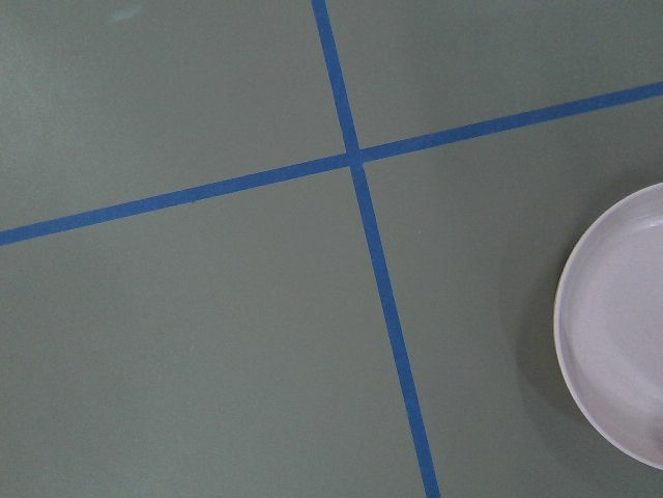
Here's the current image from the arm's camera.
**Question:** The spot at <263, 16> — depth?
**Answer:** 14.0 inches

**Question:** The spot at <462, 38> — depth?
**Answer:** 14.0 inches

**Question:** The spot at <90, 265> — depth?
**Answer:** 13.8 inches

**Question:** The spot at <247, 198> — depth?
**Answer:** 13.9 inches

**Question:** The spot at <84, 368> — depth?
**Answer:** 13.7 inches

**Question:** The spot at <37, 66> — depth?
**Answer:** 13.9 inches

